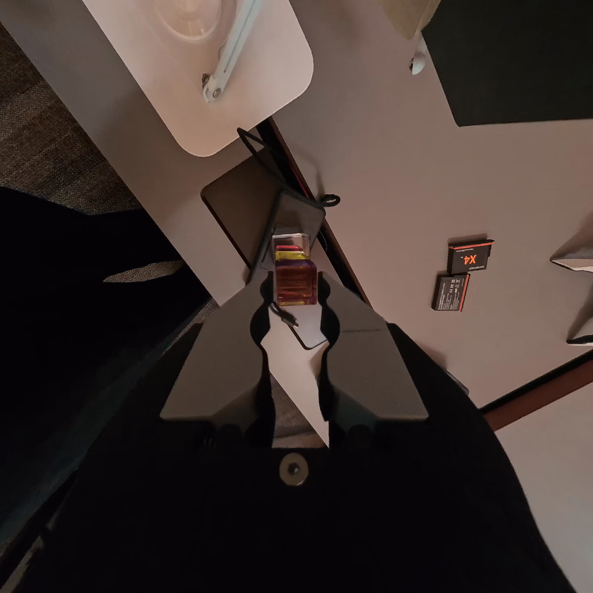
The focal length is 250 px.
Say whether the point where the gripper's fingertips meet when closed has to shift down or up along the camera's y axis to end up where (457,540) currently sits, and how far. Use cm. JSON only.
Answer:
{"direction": "down", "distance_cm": 5.4}

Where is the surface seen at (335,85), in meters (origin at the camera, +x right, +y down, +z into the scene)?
(0.042, -0.230, 0.271)

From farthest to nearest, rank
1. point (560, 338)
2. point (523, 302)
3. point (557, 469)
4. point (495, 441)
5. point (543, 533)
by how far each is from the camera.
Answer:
point (543, 533) > point (557, 469) > point (560, 338) > point (523, 302) > point (495, 441)

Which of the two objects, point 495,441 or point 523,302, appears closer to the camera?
point 495,441

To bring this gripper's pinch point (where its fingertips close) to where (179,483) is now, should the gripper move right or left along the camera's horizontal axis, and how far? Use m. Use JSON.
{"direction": "left", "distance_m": 0.022}

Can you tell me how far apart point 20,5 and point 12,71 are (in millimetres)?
919

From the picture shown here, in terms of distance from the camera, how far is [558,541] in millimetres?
546

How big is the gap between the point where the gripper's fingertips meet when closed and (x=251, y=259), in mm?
181

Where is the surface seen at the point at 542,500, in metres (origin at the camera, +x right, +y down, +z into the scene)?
(0.487, 0.404, 0.493)

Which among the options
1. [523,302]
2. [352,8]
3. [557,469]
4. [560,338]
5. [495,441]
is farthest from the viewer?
[557,469]

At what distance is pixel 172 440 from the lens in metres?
0.059

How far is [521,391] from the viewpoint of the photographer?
449mm

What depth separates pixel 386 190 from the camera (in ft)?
1.019

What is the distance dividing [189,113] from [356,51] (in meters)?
0.189

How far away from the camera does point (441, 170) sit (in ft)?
1.014

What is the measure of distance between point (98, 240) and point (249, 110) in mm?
361

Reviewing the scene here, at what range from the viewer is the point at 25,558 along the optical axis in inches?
54.55

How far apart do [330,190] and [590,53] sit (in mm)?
251

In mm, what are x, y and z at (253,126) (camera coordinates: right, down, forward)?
(-47, -187, 273)

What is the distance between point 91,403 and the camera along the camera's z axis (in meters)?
0.311

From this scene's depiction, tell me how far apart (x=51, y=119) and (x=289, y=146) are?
1.028 metres

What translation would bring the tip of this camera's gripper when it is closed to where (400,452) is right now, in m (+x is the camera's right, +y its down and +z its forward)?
(0.024, 0.049, -0.097)

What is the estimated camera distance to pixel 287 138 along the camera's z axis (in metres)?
0.283

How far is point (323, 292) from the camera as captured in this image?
0.122m

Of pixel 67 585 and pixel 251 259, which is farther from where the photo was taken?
pixel 251 259

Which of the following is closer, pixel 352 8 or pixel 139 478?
pixel 139 478

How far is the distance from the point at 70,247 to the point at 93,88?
22.7 cm
